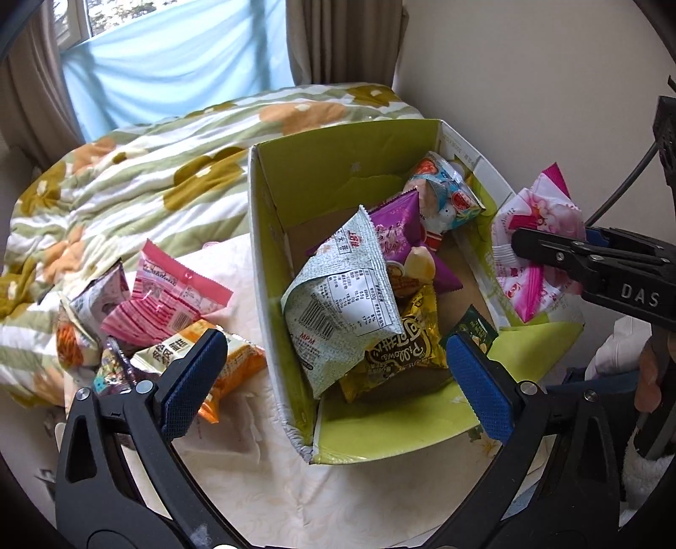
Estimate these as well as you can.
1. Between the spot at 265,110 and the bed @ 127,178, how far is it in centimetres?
about 55.6 cm
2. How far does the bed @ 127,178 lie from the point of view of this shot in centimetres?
about 64.4 cm
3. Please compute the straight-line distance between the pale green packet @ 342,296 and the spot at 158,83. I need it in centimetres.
about 150.0 cm
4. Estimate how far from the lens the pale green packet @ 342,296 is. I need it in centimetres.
about 16.7 cm
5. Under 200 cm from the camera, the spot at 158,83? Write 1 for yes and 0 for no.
1
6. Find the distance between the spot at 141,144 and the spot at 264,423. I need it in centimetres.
about 107.4 cm
